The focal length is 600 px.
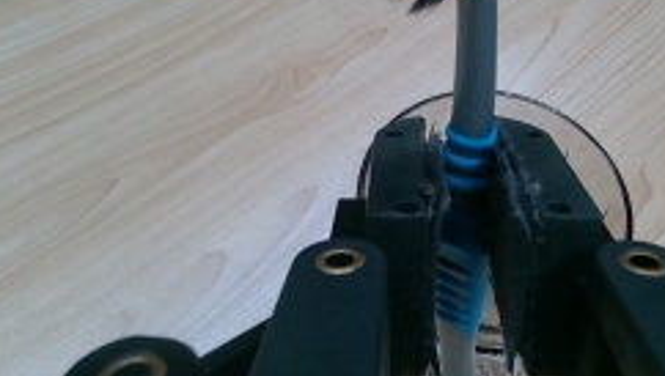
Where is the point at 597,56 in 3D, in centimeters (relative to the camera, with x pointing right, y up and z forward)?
(15.1, 7.5, 32.0)

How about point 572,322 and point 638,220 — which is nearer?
point 572,322

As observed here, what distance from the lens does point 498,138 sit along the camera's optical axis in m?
0.10

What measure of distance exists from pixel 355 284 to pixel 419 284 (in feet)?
0.05

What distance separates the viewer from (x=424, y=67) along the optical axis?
31.9 cm

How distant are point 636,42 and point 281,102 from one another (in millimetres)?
207

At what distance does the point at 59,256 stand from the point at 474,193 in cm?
22.1

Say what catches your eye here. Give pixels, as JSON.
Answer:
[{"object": "clear glass cup", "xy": [605, 182]}]

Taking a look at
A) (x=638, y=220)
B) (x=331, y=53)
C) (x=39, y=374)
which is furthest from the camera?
(x=331, y=53)

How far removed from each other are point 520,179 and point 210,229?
0.675 ft

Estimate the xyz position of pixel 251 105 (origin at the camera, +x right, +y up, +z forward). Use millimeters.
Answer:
(-41, 43, 309)

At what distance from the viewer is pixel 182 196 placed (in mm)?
283

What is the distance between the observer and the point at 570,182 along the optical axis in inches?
3.29

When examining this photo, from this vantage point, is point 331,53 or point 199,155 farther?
point 331,53

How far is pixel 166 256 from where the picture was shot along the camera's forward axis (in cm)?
26.9

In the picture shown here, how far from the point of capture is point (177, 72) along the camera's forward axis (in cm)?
32.1

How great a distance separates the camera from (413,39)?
1.081 ft

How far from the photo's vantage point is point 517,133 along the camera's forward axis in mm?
105
